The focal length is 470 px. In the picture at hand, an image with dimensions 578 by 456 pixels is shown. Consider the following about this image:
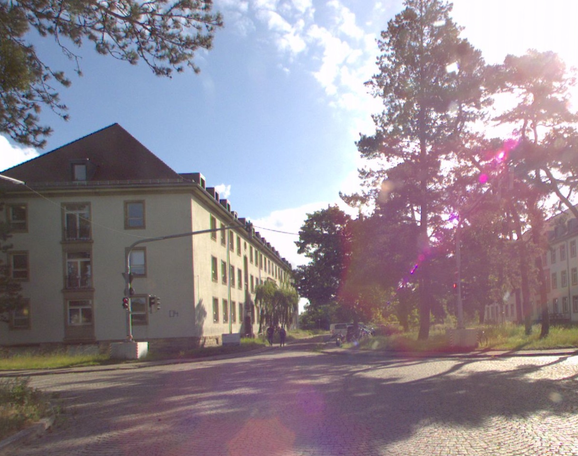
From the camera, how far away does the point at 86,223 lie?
41968 mm

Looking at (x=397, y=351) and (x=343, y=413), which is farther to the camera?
(x=397, y=351)

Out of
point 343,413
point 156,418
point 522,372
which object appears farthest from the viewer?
point 522,372

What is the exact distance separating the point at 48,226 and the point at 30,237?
4.80 ft

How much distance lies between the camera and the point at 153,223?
37.0 meters

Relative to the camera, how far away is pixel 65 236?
125ft

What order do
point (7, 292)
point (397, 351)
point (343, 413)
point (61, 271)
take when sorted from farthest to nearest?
point (61, 271) > point (7, 292) > point (397, 351) > point (343, 413)

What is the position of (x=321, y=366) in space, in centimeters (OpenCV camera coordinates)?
(124, 501, 1667)

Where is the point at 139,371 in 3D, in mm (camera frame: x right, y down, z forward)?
(-5867, 5768, 19476)

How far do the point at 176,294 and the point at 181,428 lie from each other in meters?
29.4

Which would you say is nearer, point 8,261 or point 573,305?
point 8,261

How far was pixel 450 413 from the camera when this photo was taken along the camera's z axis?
22.6ft

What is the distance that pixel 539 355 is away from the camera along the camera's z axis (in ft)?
58.9

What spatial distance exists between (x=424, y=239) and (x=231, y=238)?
74.6 feet

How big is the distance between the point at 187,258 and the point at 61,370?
14314 mm

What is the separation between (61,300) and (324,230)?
21.8 meters

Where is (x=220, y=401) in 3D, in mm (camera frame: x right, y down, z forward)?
(-1422, 3628, 9812)

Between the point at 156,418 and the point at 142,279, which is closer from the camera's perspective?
the point at 156,418

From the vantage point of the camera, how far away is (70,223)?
39.9 meters

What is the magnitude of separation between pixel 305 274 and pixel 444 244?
19.4 m

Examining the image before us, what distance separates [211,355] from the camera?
31253 mm

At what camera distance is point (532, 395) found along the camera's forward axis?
8133 millimetres

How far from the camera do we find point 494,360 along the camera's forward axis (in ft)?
51.1
